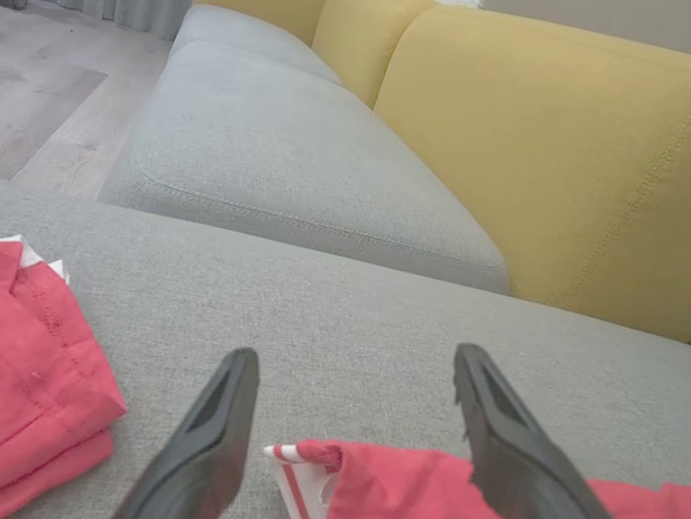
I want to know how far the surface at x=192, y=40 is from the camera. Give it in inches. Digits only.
59.2
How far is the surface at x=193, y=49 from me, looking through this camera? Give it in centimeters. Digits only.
127.0
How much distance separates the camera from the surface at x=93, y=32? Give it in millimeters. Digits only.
2804
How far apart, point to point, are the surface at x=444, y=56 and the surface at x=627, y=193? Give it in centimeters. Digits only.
70.9
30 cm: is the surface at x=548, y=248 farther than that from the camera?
yes
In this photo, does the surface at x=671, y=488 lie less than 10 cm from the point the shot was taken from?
no
